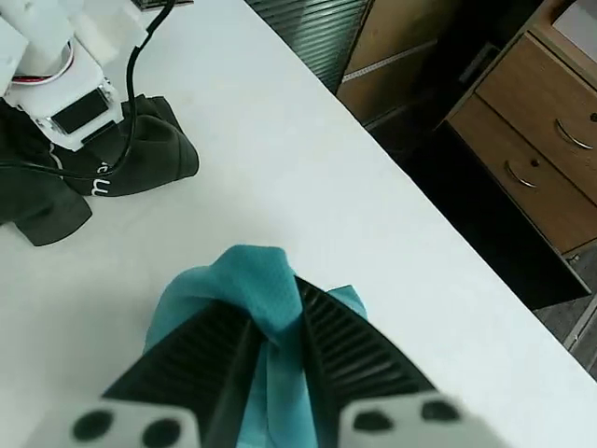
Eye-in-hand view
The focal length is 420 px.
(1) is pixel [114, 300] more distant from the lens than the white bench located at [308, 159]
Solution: no
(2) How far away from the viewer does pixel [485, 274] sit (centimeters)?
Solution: ~45.8 centimeters
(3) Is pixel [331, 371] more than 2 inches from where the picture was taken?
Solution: yes
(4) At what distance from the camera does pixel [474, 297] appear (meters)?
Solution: ~0.439 meters
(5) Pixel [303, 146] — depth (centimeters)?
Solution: ~46.7 centimeters
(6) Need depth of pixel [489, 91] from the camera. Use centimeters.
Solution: ~114.6 centimeters
